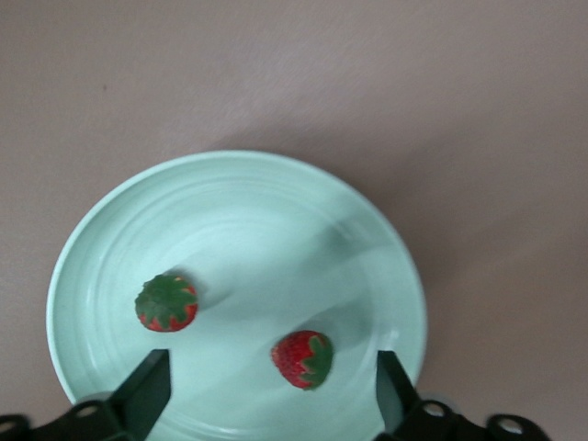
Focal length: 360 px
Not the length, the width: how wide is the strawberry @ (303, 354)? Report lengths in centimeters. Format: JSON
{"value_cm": 3.1}
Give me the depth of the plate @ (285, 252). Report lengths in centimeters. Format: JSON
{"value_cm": 19.7}
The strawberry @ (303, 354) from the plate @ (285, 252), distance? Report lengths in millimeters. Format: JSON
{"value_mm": 56}
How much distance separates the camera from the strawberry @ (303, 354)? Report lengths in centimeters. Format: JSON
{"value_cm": 19.2}
